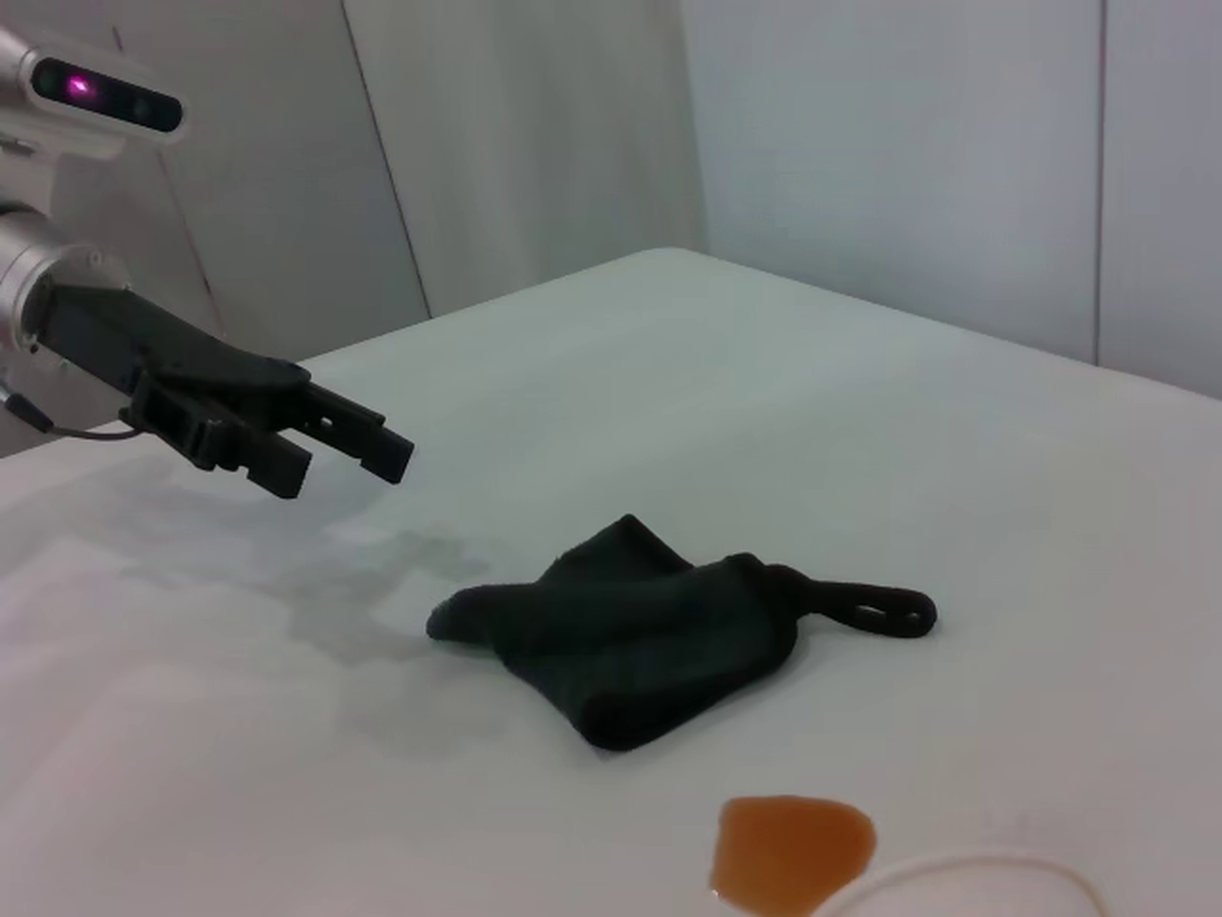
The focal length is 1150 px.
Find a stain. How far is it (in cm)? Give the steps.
Position in the image: (793, 845)
Opposite edges: (715, 856), (871, 856)
Size in the image = 871 - 715 = 156 px
Real size ≈ 4.4 cm
Depth = focal length * real size / size in the image = 1150 * 4.4 / 156 = 32.4 cm
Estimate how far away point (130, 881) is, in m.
0.36
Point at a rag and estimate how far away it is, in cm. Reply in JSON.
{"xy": [640, 633], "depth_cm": 41.8}
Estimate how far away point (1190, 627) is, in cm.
39.6
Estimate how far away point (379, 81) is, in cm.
173.6
